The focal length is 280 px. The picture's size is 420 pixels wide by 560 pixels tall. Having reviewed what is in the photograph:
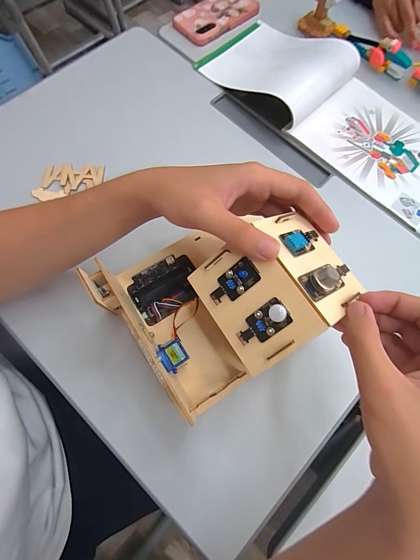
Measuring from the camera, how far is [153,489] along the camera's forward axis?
0.30 meters

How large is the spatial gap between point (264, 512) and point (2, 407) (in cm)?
33.1

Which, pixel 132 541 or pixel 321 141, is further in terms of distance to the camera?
pixel 132 541

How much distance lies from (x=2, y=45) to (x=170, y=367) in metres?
1.51

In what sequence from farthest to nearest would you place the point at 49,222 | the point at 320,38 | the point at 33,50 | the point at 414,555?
the point at 33,50 → the point at 320,38 → the point at 49,222 → the point at 414,555

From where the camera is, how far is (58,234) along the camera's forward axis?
0.953 ft

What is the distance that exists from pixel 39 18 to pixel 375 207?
2024 millimetres

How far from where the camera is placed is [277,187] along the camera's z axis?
233 millimetres

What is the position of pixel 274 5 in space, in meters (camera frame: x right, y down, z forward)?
(0.157, -0.644, 0.670)

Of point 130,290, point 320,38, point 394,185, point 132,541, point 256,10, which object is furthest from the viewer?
point 132,541

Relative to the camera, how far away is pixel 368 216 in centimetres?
42.4

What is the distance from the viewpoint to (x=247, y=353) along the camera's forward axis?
0.22m

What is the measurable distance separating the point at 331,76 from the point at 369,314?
45.7 cm

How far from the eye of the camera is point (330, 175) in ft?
1.42

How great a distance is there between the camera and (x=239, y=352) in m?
0.22

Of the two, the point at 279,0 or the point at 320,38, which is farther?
the point at 279,0

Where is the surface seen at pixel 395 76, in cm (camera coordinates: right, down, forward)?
(33.5, -36.4, 48.9)

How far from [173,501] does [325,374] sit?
22.5cm

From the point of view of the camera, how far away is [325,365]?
1.107 ft

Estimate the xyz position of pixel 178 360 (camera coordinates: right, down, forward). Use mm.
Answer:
(-28, 77, 266)

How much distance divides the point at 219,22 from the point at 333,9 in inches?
9.59

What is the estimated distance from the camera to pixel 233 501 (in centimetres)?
29.9
